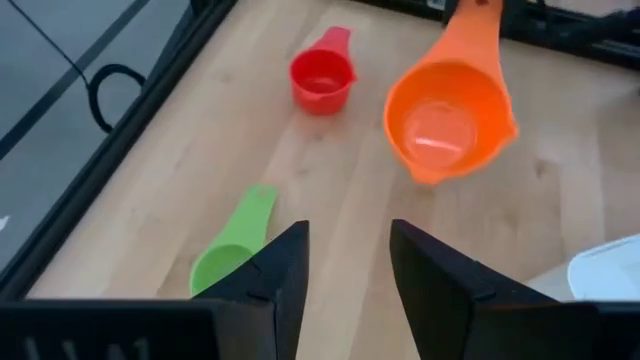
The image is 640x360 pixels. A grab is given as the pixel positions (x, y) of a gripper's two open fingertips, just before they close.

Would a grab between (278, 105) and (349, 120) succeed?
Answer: No

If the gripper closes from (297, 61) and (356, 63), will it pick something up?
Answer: Yes

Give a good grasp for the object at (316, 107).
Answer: [[287, 74], [357, 80]]

